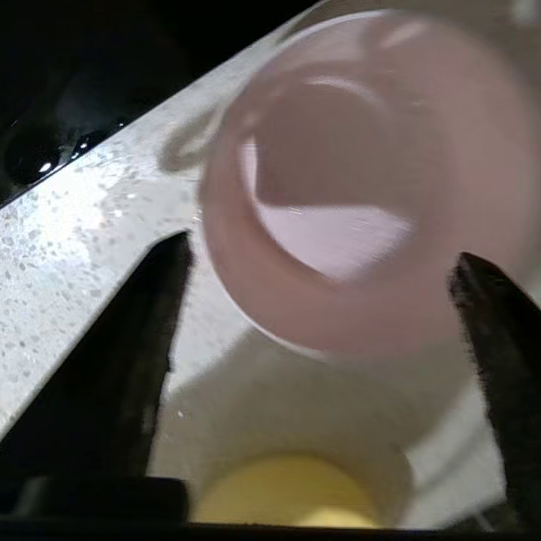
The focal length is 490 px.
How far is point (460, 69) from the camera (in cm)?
19.7
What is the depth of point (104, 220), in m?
0.204
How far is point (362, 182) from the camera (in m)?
0.213
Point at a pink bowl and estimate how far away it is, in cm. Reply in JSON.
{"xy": [374, 181], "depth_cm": 21.3}
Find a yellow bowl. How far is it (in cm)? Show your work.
Location: (283, 493)
Edge pixels: (207, 487), (369, 492)
Size in the image = sqrt((369 - 207)**2 + (492 - 487)**2) = 162 px
Actual size ~ 9.2 cm
Distance from the camera = focal length * actual size / size in the image = 490 * 9.2 / 162 = 27.8 cm
